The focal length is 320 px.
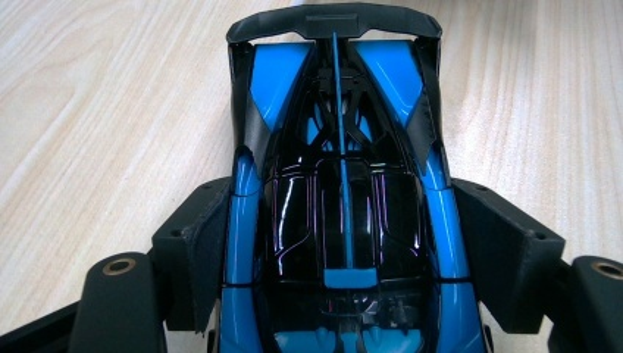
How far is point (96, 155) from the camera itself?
0.125 meters

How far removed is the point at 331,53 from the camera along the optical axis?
3.48 inches

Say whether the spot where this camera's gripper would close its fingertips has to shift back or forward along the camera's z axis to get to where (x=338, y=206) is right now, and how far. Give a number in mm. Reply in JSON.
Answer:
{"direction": "back", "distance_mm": 40}

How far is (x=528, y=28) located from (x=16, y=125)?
22.6 centimetres

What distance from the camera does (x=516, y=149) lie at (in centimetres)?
11.8

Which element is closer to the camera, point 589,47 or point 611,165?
point 611,165

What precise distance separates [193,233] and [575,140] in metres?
0.137

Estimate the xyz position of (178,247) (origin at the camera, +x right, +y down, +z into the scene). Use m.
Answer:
(-0.025, 0.013, 0.060)

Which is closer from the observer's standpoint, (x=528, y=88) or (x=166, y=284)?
(x=166, y=284)

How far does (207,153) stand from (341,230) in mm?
72

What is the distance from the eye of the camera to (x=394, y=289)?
0.071 metres

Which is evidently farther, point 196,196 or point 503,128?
point 503,128

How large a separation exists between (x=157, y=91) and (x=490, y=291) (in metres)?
0.140

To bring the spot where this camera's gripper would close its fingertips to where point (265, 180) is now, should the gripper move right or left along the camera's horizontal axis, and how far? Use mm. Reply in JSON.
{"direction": "left", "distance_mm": 21}

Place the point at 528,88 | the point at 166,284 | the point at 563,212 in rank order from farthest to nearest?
1. the point at 528,88
2. the point at 563,212
3. the point at 166,284

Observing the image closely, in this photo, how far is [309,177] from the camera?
3.05 inches

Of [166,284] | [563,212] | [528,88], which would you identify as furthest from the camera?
[528,88]

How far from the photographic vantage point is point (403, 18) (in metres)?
0.092

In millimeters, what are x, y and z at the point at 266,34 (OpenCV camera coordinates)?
(-13, -41, 92)

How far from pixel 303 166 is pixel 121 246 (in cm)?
7.6

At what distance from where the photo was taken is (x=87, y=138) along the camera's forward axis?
0.129m

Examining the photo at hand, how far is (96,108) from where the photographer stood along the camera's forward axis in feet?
0.443

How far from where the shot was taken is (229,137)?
12.6 cm

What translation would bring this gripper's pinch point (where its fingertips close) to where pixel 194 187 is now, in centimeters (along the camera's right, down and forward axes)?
(-5.3, -0.3, 0.4)

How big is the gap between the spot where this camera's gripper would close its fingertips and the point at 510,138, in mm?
70

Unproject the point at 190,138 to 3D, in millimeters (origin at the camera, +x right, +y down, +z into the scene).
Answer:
(-48, -15, 126)

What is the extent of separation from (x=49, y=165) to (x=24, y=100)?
0.039 metres
